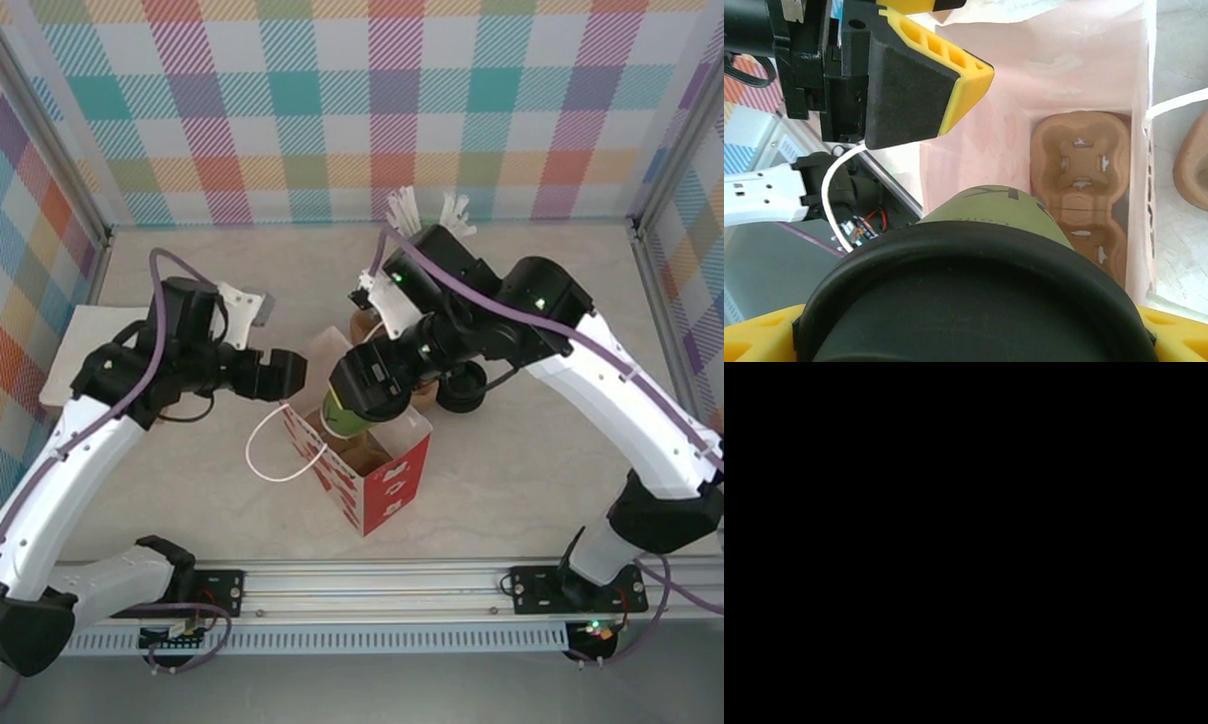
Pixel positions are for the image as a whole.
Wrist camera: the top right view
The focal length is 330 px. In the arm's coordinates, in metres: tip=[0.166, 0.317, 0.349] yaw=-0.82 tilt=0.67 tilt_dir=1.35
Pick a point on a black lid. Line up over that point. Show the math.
Black lid: pixel (973, 323)
Where the gripper would land: (966, 321)
Gap right in the image ≈ 0.017 m
Gap up in the image ≈ 0.010 m
Image right, in the arm's axes = (cos(yaw), sin(yaw)) = (cos(-0.82), sin(-0.82)) = (0.682, -0.731)
Image up, in the arm's axes = (-sin(yaw), cos(yaw)) = (0.731, 0.682)
Move = gap right × image right + gap up × image up = 0.017 × (0.682, -0.731) + 0.010 × (0.731, 0.682) = (0.019, -0.006) m
New position = tip + move = (0.166, 0.317) + (0.019, -0.006) = (0.185, 0.311) m
Length of the move = √(0.019² + (-0.006)²) = 0.01992 m
Lined up before moving (within 0.02 m)? 0.01992 < 0.02, so yes
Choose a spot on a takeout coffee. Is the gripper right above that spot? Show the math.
Takeout coffee: pixel (986, 224)
Where the gripper would land: (966, 321)
Gap right in the image ≈ 0.015 m
Gap up in the image ≈ 0.027 m
Image right, in the arm's axes = (cos(yaw), sin(yaw)) = (cos(-0.82), sin(-0.82)) = (0.682, -0.731)
Image up, in the arm's axes = (-sin(yaw), cos(yaw)) = (0.731, 0.682)
Move = gap right × image right + gap up × image up = 0.015 × (0.682, -0.731) + 0.027 × (0.731, 0.682) = (0.030, 0.007) m
New position = tip + move = (0.166, 0.317) + (0.030, 0.007) = (0.196, 0.324) m
Length of the move = √(0.030² + 0.007²) = 0.031 m
Lined up (within 0.02 m)? 0.031 ≥ 0.02, so no
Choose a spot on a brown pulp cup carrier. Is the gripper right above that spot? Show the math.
Brown pulp cup carrier: pixel (1085, 186)
Where the gripper would land: (966, 321)
Gap right in the image ≈ 0.014 m
Gap up in the image ≈ 0.072 m
Image right, in the arm's axes = (cos(yaw), sin(yaw)) = (cos(-0.82), sin(-0.82)) = (0.682, -0.731)
Image up, in the arm's axes = (-sin(yaw), cos(yaw)) = (0.731, 0.682)
Move = gap right × image right + gap up × image up = 0.014 × (0.682, -0.731) + 0.072 × (0.731, 0.682) = (0.062, 0.039) m
New position = tip + move = (0.166, 0.317) + (0.062, 0.039) = (0.228, 0.356) m
Length of the move = √(0.062² + 0.039²) = 0.073 m
Lined up (within 0.02 m)? 0.073 ≥ 0.02, so no
